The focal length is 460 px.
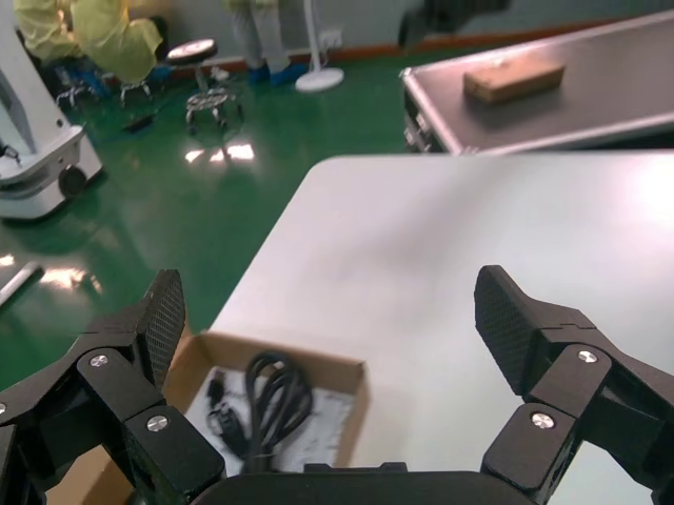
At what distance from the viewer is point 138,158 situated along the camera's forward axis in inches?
104.91

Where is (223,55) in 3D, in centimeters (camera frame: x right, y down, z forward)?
(-92.3, -160.3, 365.9)

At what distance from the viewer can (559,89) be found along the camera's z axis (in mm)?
1417

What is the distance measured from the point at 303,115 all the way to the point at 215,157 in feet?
2.200

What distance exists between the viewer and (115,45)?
315.5 cm

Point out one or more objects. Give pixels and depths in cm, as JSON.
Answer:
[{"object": "box", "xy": [361, 396], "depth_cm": 39.3}, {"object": "black case", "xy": [589, 84], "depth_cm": 141.6}]

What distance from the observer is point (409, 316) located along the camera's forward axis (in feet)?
1.607

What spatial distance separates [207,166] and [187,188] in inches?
8.48

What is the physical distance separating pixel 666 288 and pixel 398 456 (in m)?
0.305

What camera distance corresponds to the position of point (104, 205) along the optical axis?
2.293m

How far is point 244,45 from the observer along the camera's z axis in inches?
128.22

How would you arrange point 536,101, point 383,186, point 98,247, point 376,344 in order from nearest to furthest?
point 376,344, point 383,186, point 536,101, point 98,247

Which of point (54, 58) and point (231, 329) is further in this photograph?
point (54, 58)

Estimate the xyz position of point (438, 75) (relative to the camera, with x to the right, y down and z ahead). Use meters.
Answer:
(0.348, -0.615, 1.625)

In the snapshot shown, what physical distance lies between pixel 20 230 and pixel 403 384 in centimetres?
243.6

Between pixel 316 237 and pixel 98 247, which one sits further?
pixel 98 247

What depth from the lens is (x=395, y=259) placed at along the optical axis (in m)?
0.559

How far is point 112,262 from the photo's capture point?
194.4 centimetres
